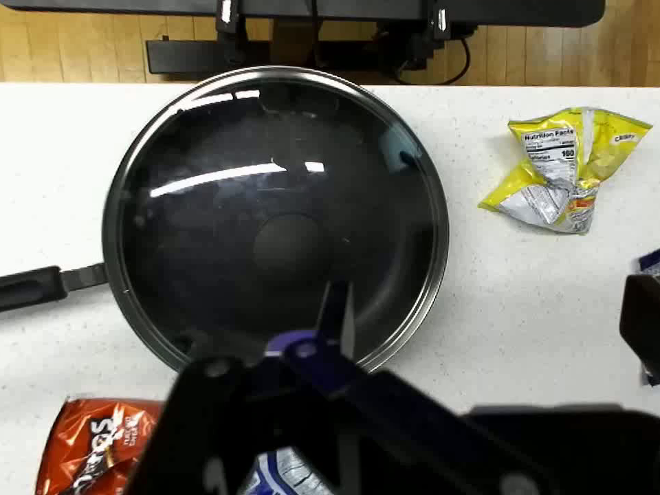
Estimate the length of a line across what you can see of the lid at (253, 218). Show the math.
Physical size ≈ 27.9 cm
Endpoints: (103, 218), (448, 218)
Apparent size = 448 − 103 = 345 px
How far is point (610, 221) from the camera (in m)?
0.563
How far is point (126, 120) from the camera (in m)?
0.428
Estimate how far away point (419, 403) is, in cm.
8.7
